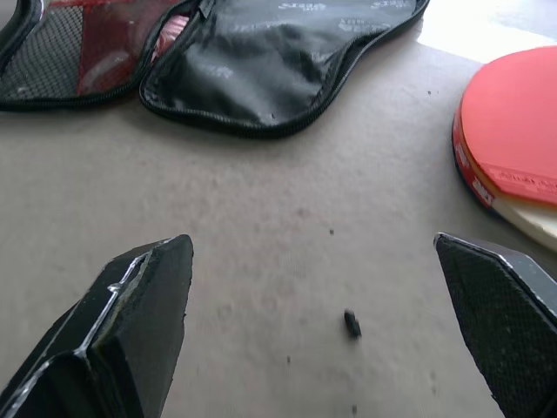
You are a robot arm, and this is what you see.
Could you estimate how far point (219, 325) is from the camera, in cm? It's roughly 13.0 cm from the lens.
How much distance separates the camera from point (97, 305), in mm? 62 mm.
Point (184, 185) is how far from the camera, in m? That's 0.169 m.
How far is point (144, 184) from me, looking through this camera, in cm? About 17.0 cm.
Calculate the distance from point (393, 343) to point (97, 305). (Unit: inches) Roughly 4.0 in in a straight line.
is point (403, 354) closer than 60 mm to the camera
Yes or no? no
